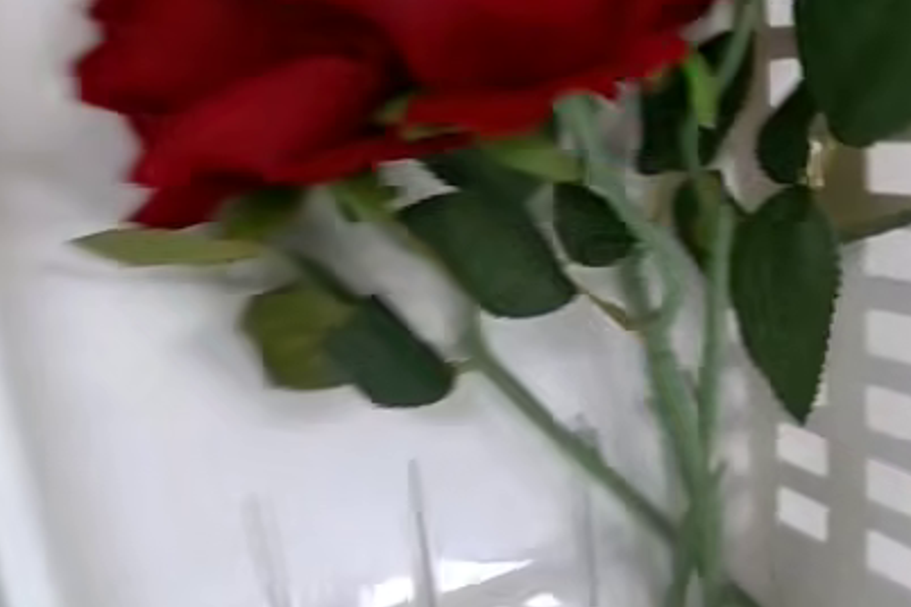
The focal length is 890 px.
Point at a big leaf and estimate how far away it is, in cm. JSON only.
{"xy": [785, 272], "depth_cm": 22.1}
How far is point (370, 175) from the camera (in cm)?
23.2
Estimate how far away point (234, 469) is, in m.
0.270
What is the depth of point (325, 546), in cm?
28.4
